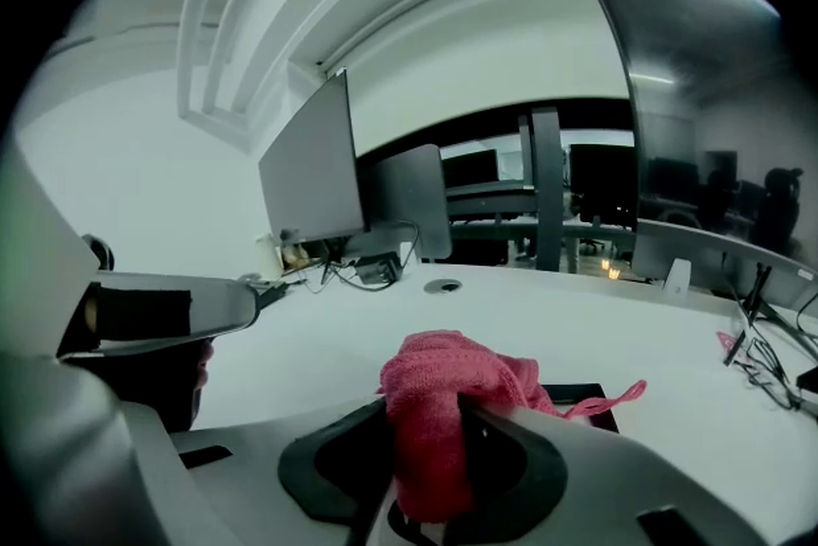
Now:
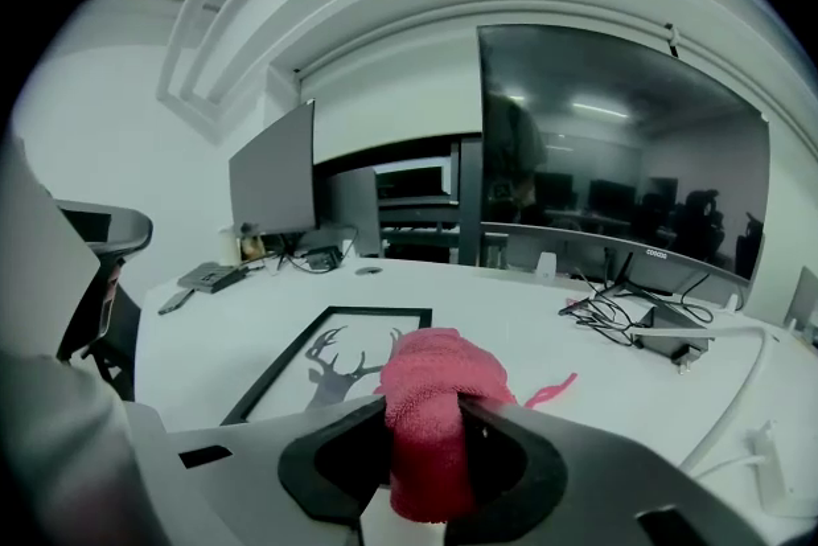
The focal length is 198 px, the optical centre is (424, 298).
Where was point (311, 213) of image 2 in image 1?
[358, 213]
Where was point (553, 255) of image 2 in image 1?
[687, 264]
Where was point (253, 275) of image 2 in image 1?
[293, 292]
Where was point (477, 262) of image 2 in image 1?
[562, 261]
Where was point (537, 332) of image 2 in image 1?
[716, 404]
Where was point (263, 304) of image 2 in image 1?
[302, 348]
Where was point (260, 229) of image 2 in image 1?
[301, 235]
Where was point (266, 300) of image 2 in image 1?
[305, 340]
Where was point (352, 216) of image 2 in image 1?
[409, 210]
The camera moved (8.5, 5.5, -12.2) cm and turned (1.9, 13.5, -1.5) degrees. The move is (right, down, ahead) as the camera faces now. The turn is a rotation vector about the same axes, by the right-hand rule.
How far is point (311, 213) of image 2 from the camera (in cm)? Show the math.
Match in image 1: (358, 213)
Lens distortion: too large to triangulate
Estimated depth ≈ 46.1 cm
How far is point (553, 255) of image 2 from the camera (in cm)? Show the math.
Match in image 1: (687, 264)
Lens distortion: too large to triangulate
Estimated depth ≈ 37.5 cm
